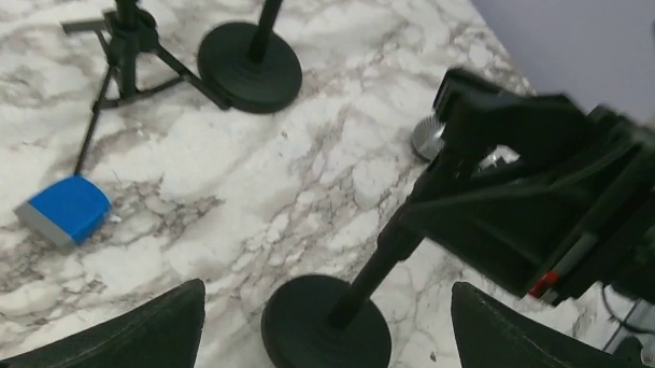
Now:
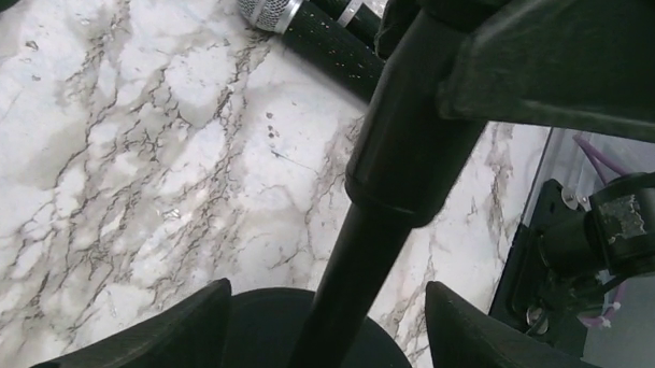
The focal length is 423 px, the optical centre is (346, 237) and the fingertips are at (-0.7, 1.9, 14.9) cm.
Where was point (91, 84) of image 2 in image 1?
[308, 165]
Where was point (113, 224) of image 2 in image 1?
[294, 256]
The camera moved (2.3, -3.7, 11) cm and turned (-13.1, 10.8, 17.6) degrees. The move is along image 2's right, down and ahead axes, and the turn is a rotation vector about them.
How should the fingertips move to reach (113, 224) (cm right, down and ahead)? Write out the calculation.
Match in image 1: (294, 256)
Lens distortion: small
With the camera's turn undone = (294, 256) rotated by (13.1, -10.8, -17.6) degrees = (203, 187)
Shift in x = 203 - 113 = 90 px
Pixels from centre = 203 - 346 = -143 px
Depth = (focal length · move right - pixels from centre · move ahead) / shift = (423 · 2.3 - (-143) · 11) / 90 = (972.9 - (-1573)) / 90 = 2545.9 / 90 = 28.3 cm
Right of the camera ≈ -15.8 cm
Down from the camera ≈ -0.9 cm
Offset = (right, down, depth) - fingertips = (-15.8, -0.9, 28.3) - (-0.7, 1.9, 14.9) = (-15.1, -2.8, 13.4) cm
Would the fingertips close on that exact spot? no
